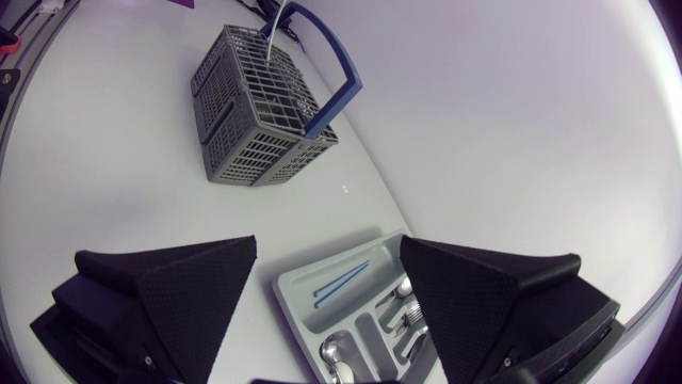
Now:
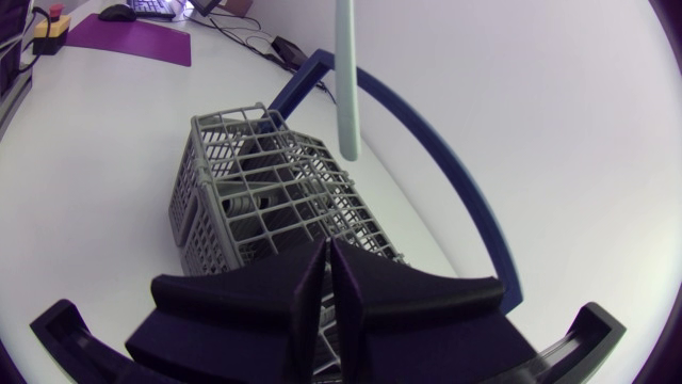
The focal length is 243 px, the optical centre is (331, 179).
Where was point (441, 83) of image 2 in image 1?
[393, 41]
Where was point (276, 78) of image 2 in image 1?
[257, 26]
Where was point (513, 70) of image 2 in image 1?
[455, 36]
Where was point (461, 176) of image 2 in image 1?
[332, 41]
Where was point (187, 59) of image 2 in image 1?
[191, 2]
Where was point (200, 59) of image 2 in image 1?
[201, 3]
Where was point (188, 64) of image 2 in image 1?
[191, 6]
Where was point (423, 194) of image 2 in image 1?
[367, 126]
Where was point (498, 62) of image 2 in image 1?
[443, 28]
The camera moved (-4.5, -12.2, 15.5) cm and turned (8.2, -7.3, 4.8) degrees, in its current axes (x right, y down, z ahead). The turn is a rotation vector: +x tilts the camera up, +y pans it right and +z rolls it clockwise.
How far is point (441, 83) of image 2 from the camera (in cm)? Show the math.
In image 1: (393, 41)
Lens distortion: too large to triangulate
Depth ≈ 62.2 cm
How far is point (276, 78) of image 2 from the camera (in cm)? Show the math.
In image 1: (257, 26)
Lens distortion: too large to triangulate
Depth ≈ 69.5 cm
